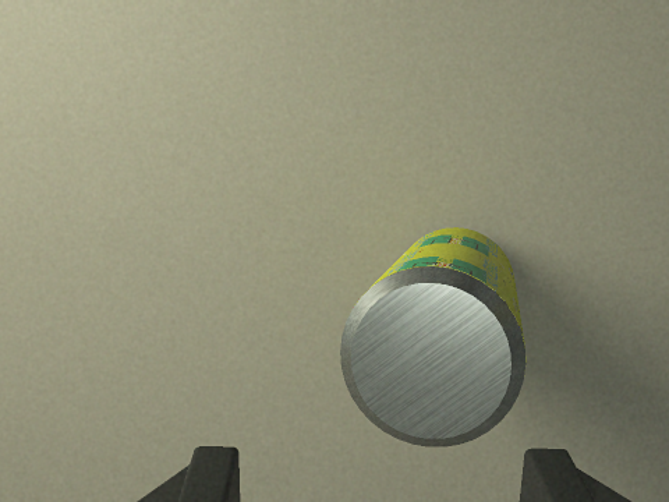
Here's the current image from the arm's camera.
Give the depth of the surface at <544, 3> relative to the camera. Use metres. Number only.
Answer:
0.31
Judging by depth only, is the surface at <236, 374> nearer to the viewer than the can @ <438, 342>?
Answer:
no
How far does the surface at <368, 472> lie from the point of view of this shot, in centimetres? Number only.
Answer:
36
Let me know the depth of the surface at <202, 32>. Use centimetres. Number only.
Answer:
35
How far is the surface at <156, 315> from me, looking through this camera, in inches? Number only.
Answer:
15
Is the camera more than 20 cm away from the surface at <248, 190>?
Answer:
yes
